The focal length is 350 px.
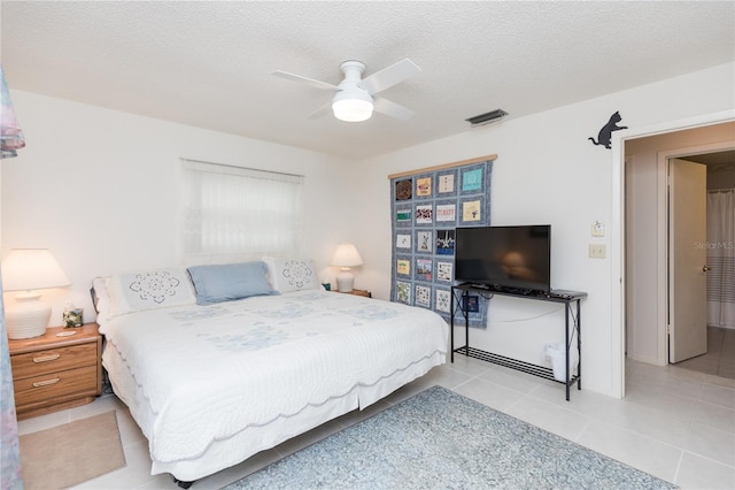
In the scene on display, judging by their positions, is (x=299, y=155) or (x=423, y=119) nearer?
(x=423, y=119)

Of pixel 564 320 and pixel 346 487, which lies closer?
pixel 346 487

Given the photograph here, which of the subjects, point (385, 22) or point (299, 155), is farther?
point (299, 155)

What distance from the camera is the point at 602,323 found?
286cm

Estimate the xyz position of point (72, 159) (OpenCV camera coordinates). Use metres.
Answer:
(-2.46, -0.71, 2.91)

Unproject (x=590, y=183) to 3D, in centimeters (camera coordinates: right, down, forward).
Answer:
(185, -51, 289)

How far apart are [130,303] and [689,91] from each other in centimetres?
446

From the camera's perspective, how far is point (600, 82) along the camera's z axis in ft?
8.40

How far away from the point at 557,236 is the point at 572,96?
116 cm

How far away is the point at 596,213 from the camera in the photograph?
287 cm

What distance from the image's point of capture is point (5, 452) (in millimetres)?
1511

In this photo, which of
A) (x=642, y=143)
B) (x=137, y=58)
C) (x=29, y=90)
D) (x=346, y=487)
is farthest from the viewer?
(x=642, y=143)

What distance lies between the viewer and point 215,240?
3701 mm

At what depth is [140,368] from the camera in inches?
75.1

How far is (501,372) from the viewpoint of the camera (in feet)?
10.7

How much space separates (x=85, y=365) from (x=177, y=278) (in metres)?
0.90

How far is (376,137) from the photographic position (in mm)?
3941

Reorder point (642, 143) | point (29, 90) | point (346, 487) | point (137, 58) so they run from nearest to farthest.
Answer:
point (346, 487)
point (137, 58)
point (29, 90)
point (642, 143)

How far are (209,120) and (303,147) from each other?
1255 mm

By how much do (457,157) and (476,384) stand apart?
2321mm

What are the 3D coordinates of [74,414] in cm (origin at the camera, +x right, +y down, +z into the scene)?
(-210, 121, 249)

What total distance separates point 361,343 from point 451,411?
92cm

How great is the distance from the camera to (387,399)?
274 cm
